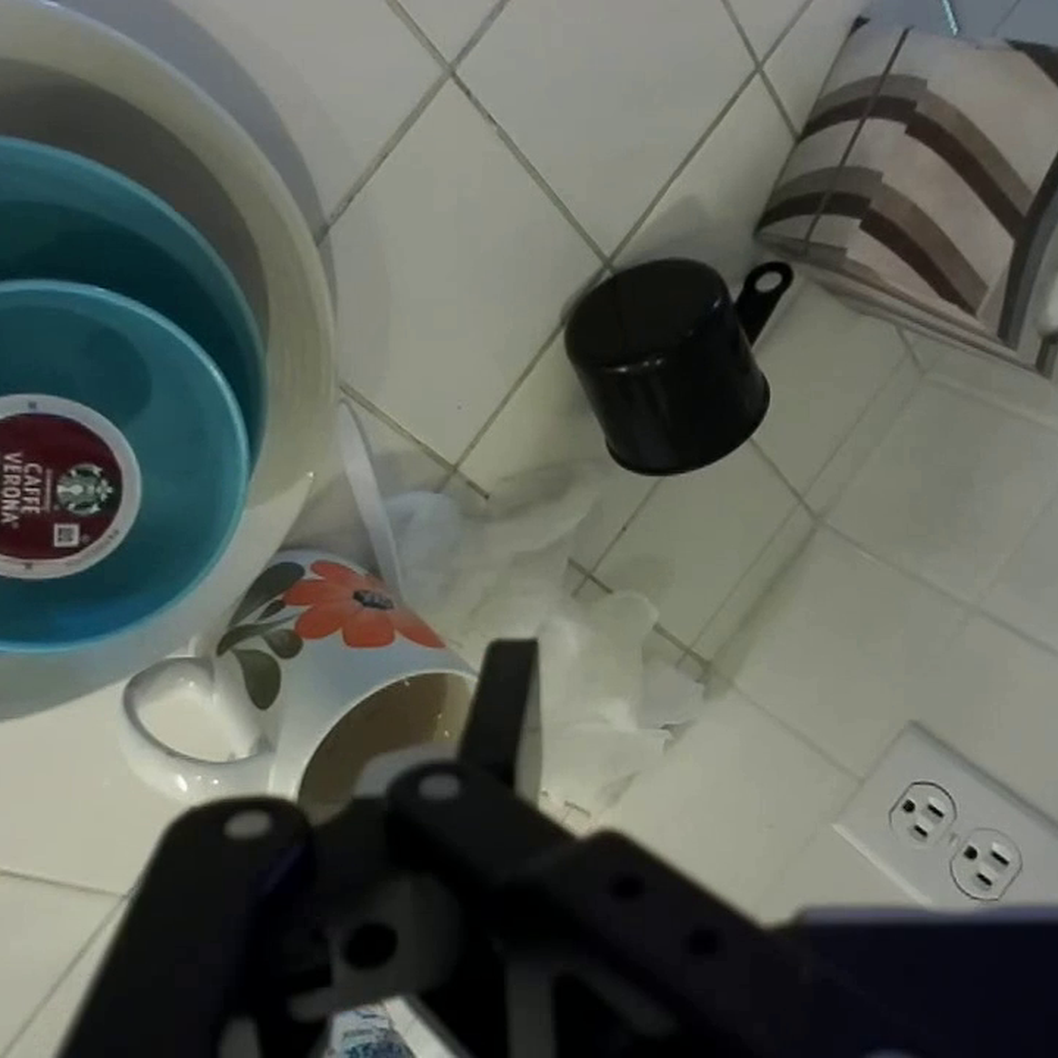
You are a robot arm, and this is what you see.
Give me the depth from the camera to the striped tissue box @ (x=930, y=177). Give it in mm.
454 millimetres

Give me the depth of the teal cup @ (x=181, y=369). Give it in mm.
316 millimetres

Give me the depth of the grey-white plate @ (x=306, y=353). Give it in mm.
396 millimetres

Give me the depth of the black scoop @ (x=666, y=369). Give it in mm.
430 millimetres

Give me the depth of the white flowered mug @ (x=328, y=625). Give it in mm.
383 millimetres

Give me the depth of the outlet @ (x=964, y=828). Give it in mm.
538 millimetres

